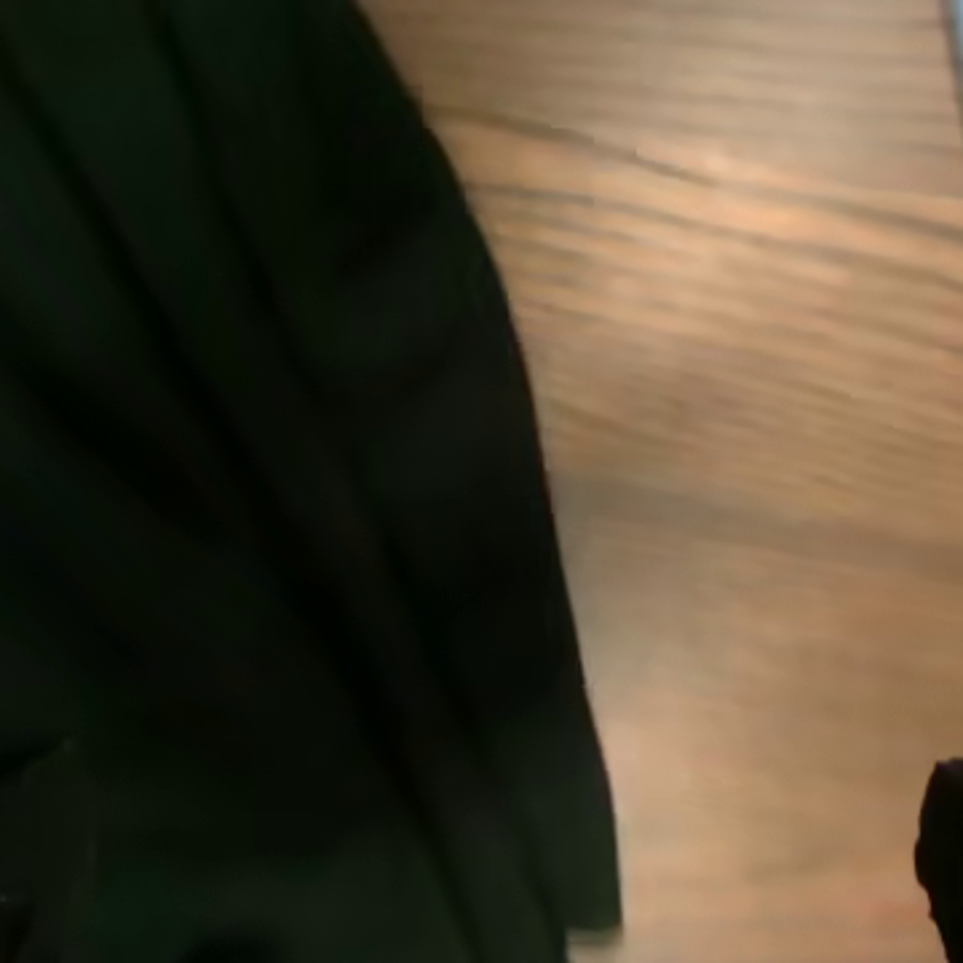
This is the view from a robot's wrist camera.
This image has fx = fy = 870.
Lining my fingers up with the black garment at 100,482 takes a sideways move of 9.1 cm to the left.
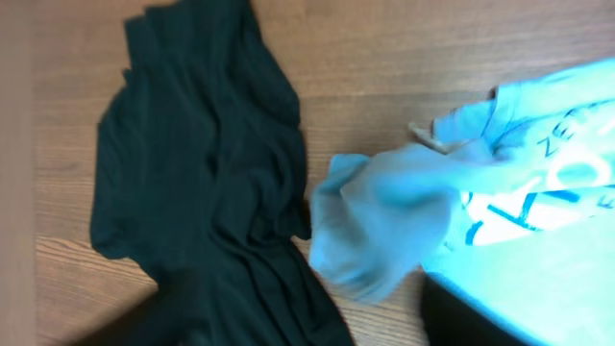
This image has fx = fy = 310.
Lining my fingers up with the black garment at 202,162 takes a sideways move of 12.2 cm to the left.
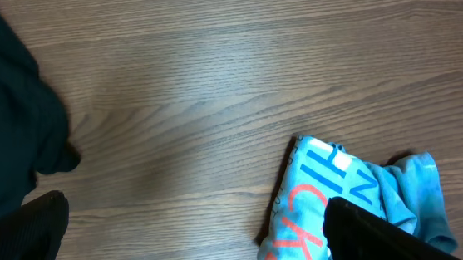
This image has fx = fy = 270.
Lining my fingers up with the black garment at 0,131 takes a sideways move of 22.2 cm to the left.
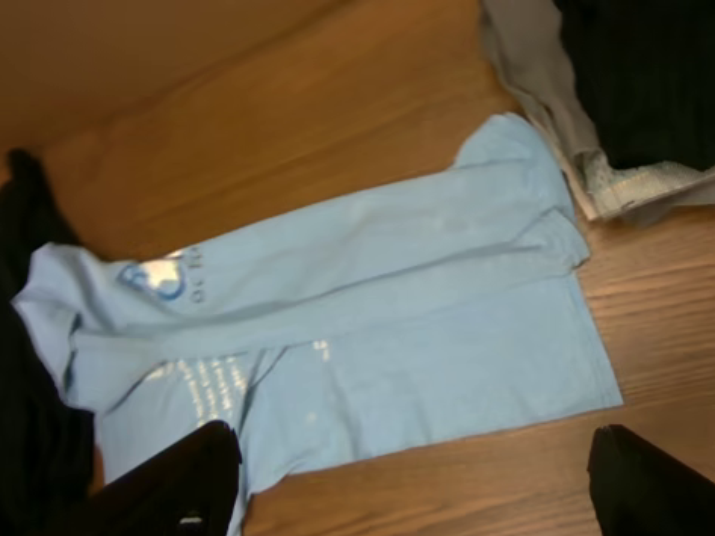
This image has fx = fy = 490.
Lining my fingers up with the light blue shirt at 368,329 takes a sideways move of 4.7 cm to the left.
